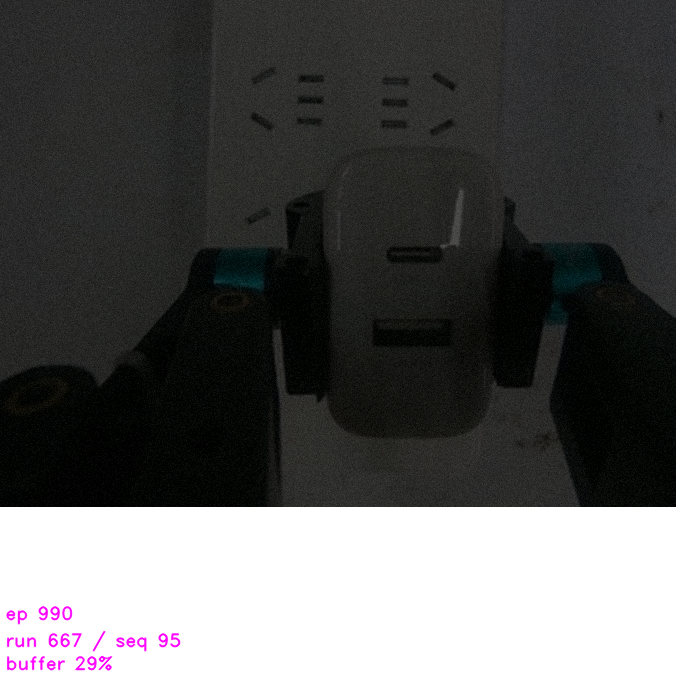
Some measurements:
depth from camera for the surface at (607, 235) About 16.0 centimeters
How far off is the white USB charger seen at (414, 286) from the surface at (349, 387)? About 2.1 centimeters
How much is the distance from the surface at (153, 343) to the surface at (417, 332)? About 4.0 centimeters
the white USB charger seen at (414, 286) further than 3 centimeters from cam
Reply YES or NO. YES
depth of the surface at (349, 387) About 7.8 centimeters
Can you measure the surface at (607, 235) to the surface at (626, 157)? About 2.9 centimeters
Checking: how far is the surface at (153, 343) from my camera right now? About 6.6 centimeters
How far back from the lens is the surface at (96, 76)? About 17.2 centimeters
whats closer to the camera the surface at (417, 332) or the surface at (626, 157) The surface at (417, 332)
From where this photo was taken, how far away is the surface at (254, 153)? About 13.9 centimeters
